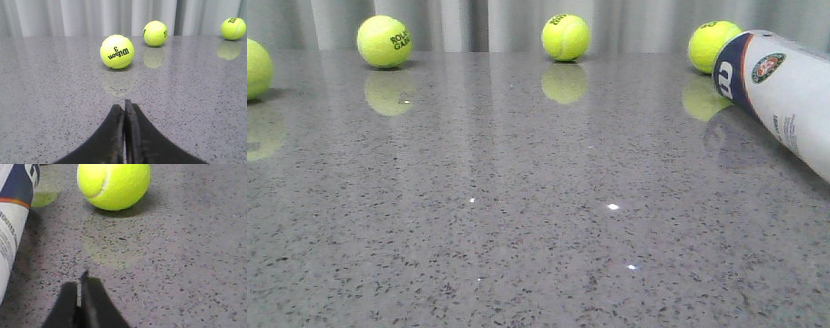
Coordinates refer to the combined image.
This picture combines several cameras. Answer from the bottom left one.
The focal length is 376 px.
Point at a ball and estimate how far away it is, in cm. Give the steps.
Position in the image: (113, 173)
Edges: (77, 174), (150, 174)
Span in pixels = 150 - 77 = 73 px
Real span ≈ 6.5 cm
Depth = focal length · real span / span in pixels = 376 · 6.5 / 73 = 33.5 cm
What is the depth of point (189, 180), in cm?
41.0
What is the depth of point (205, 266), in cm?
26.7
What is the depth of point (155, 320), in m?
0.222
